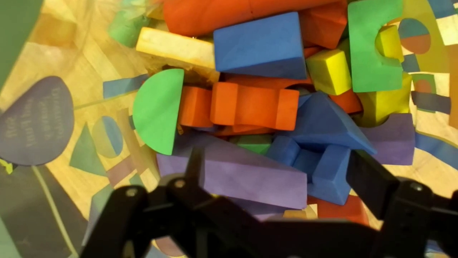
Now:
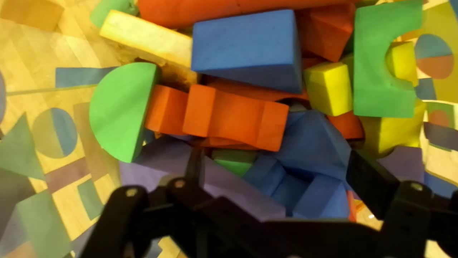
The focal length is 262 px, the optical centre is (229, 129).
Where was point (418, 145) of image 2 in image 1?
[408, 111]
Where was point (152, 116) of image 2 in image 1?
[184, 113]
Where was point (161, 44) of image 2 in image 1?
[187, 52]
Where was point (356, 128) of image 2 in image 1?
[355, 103]
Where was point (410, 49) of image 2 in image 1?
[395, 31]
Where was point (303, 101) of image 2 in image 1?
[307, 86]
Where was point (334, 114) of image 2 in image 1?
[336, 93]
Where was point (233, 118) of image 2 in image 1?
[253, 106]
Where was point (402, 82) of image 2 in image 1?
[390, 60]
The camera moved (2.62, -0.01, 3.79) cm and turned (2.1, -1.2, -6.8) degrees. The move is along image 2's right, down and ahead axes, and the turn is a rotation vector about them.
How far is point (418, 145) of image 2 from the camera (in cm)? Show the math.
Same point in image 1: (408, 111)
Lens distortion: small
Without the rotation = (408, 111) rotated by (-2.1, 1.2, 6.8) degrees = (416, 142)
Parallax in y = 142 − 145 = -3 px, too small to triangulate
Depth by eye ≈ 22.1 cm
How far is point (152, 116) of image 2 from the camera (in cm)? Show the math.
Same point in image 1: (184, 113)
Lens distortion: small
Without the rotation = (184, 113) rotated by (-2.1, 1.2, 6.8) degrees = (191, 118)
Parallax in x = 191 − 152 = 39 px
Pixels from centre = 191 − 229 = -38 px
Depth = (focal length × move right − pixels from centre × move ahead) ÷ parallax = (262 × 2.62 − (-38) × 3.79) ÷ 39 = (686.44 − (-144.02)) ÷ 39 = 830.46 ÷ 39 = 21.3 cm
